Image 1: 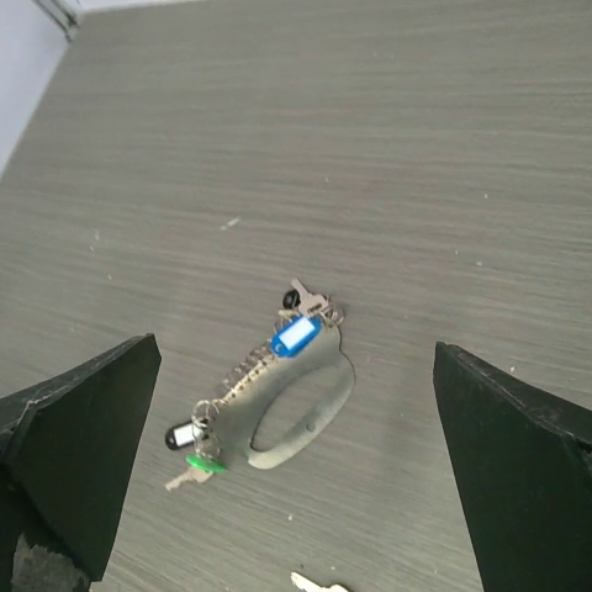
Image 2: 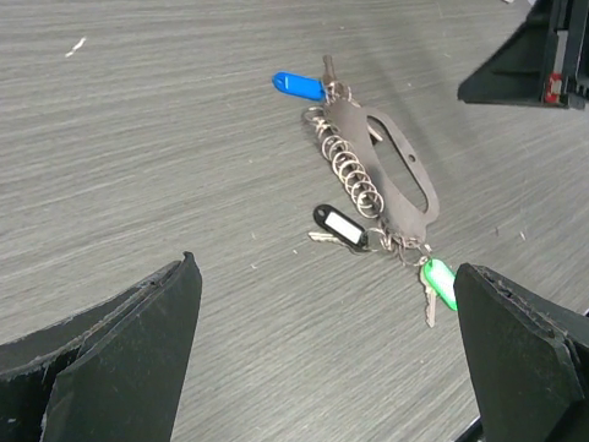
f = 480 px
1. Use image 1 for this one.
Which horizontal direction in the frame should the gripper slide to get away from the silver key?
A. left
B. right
B
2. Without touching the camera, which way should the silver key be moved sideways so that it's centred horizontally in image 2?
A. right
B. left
B
